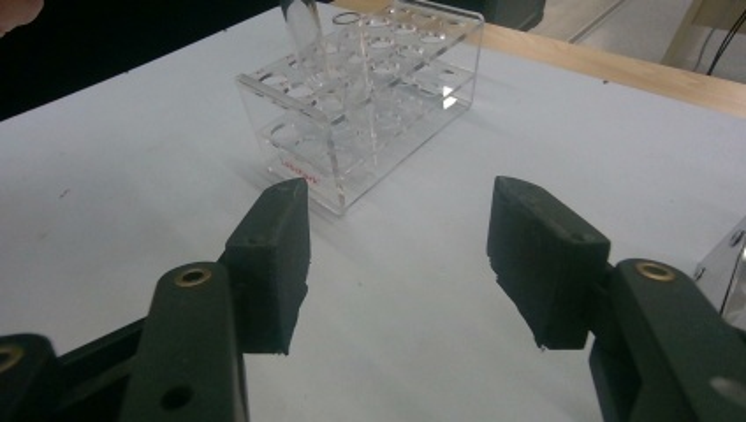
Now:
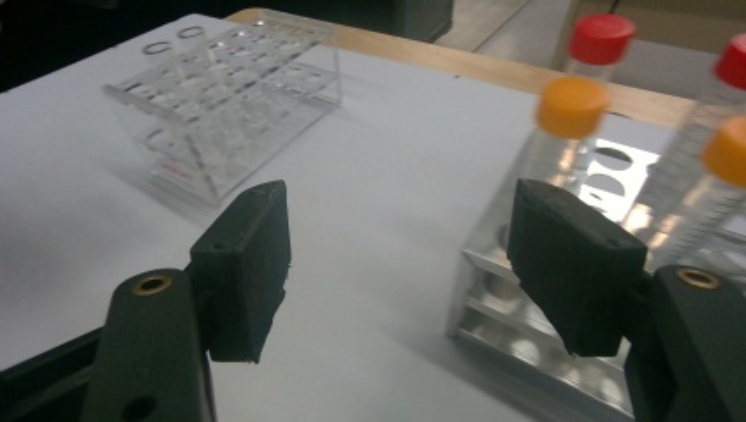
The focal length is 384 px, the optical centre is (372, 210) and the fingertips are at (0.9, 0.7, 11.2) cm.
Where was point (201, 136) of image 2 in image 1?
[339, 138]
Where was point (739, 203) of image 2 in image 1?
out of view
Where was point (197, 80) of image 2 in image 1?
[336, 73]
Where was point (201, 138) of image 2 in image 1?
[339, 140]
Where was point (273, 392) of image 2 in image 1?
out of view
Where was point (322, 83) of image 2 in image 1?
[458, 83]
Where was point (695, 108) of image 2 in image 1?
out of view
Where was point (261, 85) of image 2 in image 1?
[401, 82]
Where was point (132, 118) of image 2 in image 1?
[262, 111]
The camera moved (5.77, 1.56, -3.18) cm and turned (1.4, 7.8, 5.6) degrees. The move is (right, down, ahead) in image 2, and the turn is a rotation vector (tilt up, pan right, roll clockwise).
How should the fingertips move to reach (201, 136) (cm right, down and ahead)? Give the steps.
Match in image 1: (339, 138)
Lens distortion: small
With the camera's turn undone = (339, 138) rotated by (-1.4, -7.8, -5.6) degrees = (279, 152)
Parallax in x = 279 - 201 = 78 px
Pixels from centre = 279 - 372 = -93 px
Depth = (focal length × move right - pixels from centre × move ahead) / parallax = (384 × 5.77 - (-93) × (-3.18)) / 78 = (2215.68 - 295.74) / 78 = 1919.94 / 78 = 24.6 cm
Right of the camera = (x - centre x) × depth / focal length = (201 - 372) × 24.6 / 384 = -11.0 cm
Down from the camera = (y - centre y) × depth / focal length = (136 - 210) × 24.6 / 384 = -4.7 cm
From the fingertips = (right, down, depth) - fingertips = (-11.0, -4.7, 24.6) - (0.9, 0.7, 11.2) = (-11.9, -5.4, 13.4) cm
Would the fingertips close on that exact spot? no
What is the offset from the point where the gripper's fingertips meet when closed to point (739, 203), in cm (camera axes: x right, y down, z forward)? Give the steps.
Match in image 1: out of view, so can't triangulate
Depth by eye ≈ 11.0 cm
Right of the camera = (x - centre x) × depth / focal length = (739 - 372) × 11.0 / 384 = 10.5 cm
Down from the camera = (y - centre y) × depth / focal length = (203 - 210) × 11.0 / 384 = -0.2 cm
From the fingertips = (right, down, depth) - fingertips = (10.5, -0.2, 11.0) - (0.9, 0.7, 11.2) = (9.6, -0.9, -0.2) cm
Would the fingertips close on that exact spot? no
